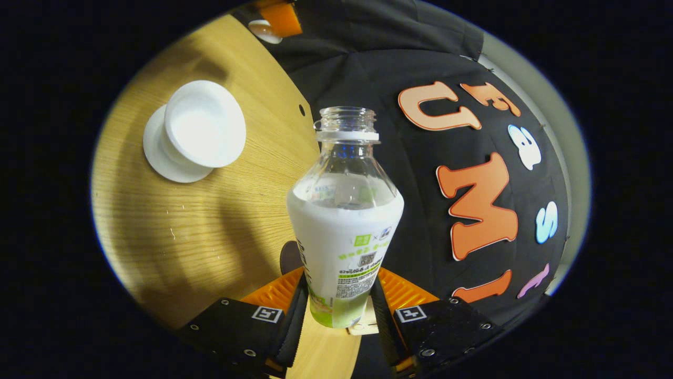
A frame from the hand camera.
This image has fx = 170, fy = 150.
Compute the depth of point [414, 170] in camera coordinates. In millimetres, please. Roughly 496 mm.
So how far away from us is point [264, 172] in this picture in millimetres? It's about 241 mm away.
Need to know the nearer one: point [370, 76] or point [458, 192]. Point [458, 192].
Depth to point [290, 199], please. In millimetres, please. The camera is 71 mm from point [290, 199].
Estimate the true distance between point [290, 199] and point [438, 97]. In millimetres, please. Straight line: 712 mm.
